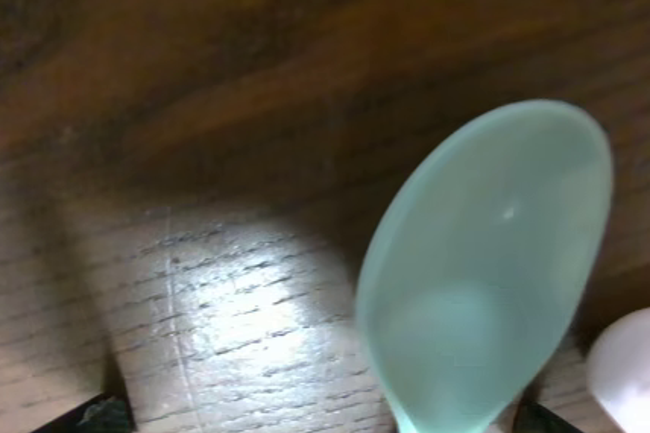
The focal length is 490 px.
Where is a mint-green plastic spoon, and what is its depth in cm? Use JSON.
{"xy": [489, 233], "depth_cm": 7.0}
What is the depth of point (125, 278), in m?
0.080
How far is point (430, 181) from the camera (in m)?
0.066
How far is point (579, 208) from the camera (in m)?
0.067
